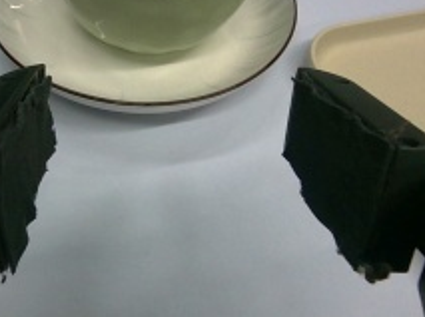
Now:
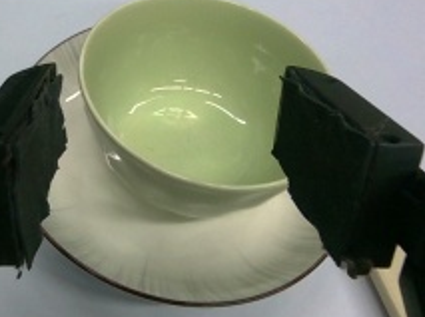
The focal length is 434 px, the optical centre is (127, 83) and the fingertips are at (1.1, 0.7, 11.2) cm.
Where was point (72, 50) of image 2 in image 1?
out of view
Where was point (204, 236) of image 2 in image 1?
[173, 73]
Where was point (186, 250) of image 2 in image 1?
[157, 85]
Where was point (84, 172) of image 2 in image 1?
[61, 42]
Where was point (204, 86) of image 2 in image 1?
out of view
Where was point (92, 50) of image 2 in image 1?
out of view
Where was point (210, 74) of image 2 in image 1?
out of view
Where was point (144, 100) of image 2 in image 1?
out of view
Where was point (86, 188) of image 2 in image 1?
[63, 53]
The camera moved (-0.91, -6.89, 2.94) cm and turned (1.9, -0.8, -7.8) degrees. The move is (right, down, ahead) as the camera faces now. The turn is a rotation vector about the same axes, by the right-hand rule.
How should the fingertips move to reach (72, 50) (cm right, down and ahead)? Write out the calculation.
In image 1: out of view, so can't triangulate
Depth by eye ~ 26.8 cm
Right of the camera = (x - centre x) * depth / focal length = (72 - 127) * 26.8 / 434 = -3.4 cm
Down from the camera = (y - centre y) * depth / focal length = (50 - 83) * 26.8 / 434 = -2.0 cm
From the fingertips = (right, down, depth) - fingertips = (-3.4, -2.0, 26.8) - (1.1, 0.7, 11.2) = (-4.5, -2.7, 15.6) cm
Between the fingers? no
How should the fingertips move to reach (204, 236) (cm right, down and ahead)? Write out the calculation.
In image 1: (173, 73)
Lens distortion: small
Without the rotation = (173, 73) rotated by (-1.9, 0.8, 7.8) degrees = (179, 94)
Parallax in y = 94 - 236 = -142 px
Pixels from centre = 94 - 83 = 11 px
Depth = (focal length * move down - pixels from centre * move ahead) / parallax = (434 * (-6.89) - 11 * 2.94) / (-142) = (-2990.26 - 32.34) / (-142) = -3022.6 / (-142) = 21.3 cm
Right of the camera = (x - centre x) * depth / focal length = (204 - 127) * 21.3 / 434 = 3.8 cm
Down from the camera = (y - centre y) * depth / focal length = (236 - 83) * 21.3 / 434 = 7.5 cm
From the fingertips = (right, down, depth) - fingertips = (3.8, 7.5, 21.3) - (1.1, 0.7, 11.2) = (2.7, 6.8, 10.1) cm
Between the fingers? no
